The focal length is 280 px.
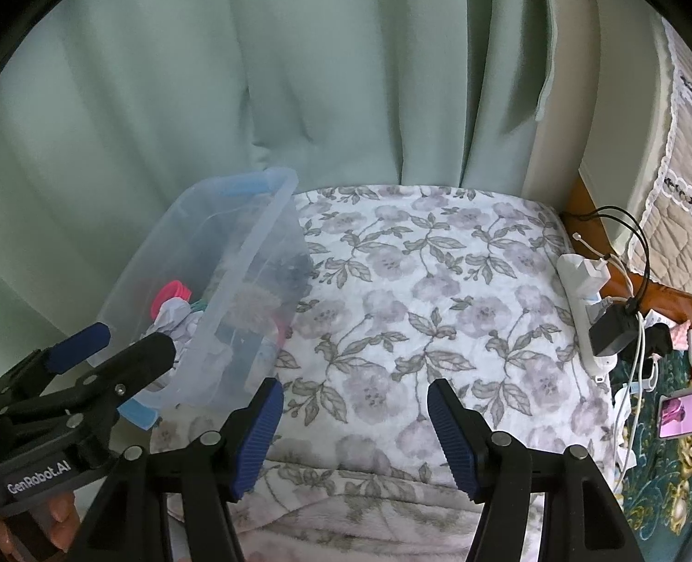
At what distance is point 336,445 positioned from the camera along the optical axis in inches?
10.49

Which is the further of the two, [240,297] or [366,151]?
[366,151]

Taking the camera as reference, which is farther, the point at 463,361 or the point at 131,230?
the point at 131,230

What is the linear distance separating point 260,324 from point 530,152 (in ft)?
1.680

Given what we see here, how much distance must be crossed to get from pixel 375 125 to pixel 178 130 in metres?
0.338

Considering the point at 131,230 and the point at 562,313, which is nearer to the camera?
the point at 562,313

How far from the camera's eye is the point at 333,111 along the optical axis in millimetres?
398

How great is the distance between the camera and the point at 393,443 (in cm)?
25.8

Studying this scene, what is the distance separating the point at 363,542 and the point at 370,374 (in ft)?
0.621

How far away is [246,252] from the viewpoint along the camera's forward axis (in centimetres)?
24.8

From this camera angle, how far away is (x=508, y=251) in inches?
15.20

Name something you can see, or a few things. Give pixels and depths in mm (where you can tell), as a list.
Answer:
- white power strip (582,317): 272 mm
- blanket (431,306): 355 mm
- container (255,241): 257 mm
- phone (689,409)

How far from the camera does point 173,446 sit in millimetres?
289

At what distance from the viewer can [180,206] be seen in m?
0.364

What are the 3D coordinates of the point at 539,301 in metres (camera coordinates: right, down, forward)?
(0.266, 0.023, 0.323)

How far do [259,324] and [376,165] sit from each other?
0.356m

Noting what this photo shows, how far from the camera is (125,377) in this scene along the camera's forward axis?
0.080 meters

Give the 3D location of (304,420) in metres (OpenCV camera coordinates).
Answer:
(-0.048, 0.158, 0.291)
